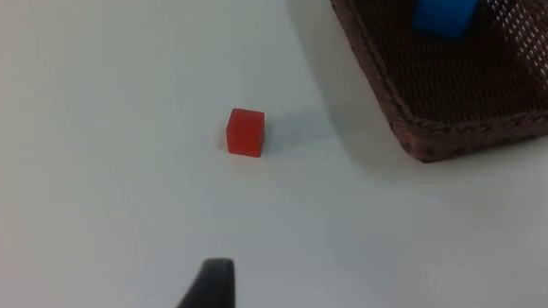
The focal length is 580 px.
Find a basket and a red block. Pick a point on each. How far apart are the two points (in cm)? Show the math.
Basket: pixel (470, 94), depth ≈ 52.3 cm
Red block: pixel (247, 123), depth ≈ 48.0 cm
Offset in the image plane ≈ 20.2 cm
Depth offset = 52.3 - 48.0 = 4.3 cm
Total distance = √(offset in the image plane² + depth offset²) = √(20.2² + 4.3²) = 20.7 cm
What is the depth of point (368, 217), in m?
0.454
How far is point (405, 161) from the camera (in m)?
0.489
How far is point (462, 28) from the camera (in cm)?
55.6
